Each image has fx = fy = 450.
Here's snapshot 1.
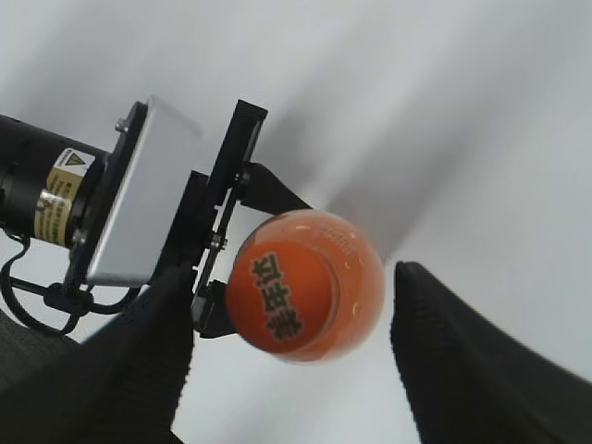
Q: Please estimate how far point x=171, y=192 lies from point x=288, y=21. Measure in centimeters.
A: That's roughly 24.5 cm.
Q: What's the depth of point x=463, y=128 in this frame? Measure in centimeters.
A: 35.2 cm or so.
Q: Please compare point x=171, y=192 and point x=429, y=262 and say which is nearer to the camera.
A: Looks like point x=171, y=192.
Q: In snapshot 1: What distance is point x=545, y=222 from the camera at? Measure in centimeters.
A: 33.7 cm or so.
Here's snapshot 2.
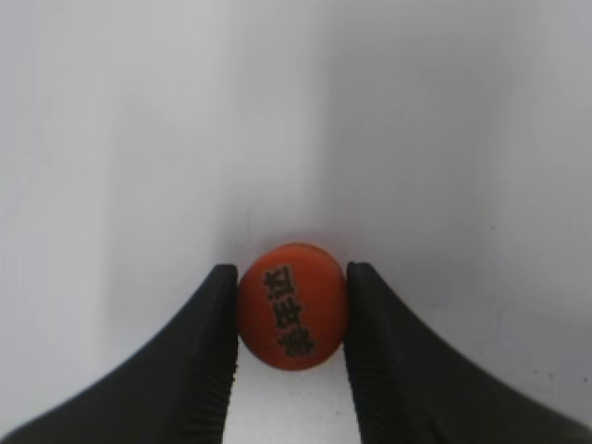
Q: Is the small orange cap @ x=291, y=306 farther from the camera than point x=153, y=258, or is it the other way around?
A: Looks like point x=153, y=258.
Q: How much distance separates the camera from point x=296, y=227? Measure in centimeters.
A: 13.0 cm from the camera.
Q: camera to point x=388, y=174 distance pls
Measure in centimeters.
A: About 12.7 cm from the camera.
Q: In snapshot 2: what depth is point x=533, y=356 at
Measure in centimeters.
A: Close to 12.4 cm.
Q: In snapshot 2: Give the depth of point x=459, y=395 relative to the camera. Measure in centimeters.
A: Approximately 6.6 cm.
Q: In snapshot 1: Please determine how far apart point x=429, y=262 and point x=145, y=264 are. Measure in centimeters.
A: They're about 23.0 cm apart.
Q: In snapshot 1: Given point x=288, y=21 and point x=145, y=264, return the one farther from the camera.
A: Point x=288, y=21, I'd say.
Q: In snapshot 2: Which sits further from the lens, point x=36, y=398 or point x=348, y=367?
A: That's point x=36, y=398.
